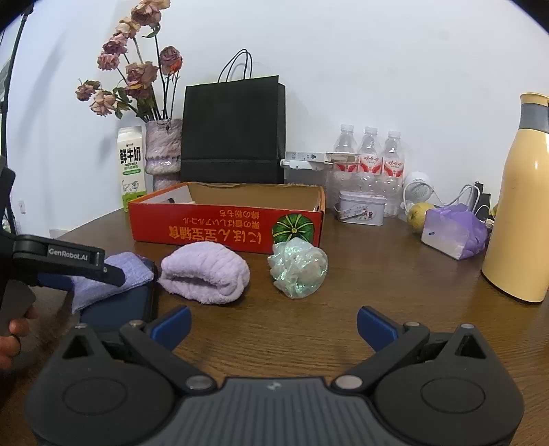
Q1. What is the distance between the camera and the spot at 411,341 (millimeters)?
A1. 72 mm.

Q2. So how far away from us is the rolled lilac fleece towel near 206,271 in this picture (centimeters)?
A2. 23.6 cm.

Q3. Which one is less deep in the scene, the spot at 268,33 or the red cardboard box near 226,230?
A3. The red cardboard box near 226,230.

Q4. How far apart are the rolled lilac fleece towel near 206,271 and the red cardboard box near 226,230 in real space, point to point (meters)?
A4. 0.146 m.

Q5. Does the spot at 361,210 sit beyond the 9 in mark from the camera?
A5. Yes.

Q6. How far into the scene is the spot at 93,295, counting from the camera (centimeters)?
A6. 19.9 cm.

